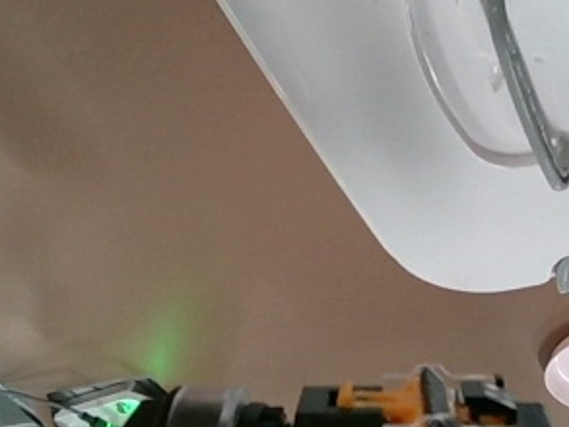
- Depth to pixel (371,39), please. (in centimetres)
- Roughly 31.5 cm
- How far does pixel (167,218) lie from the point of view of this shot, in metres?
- Roughly 0.683 m
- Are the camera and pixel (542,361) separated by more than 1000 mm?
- No
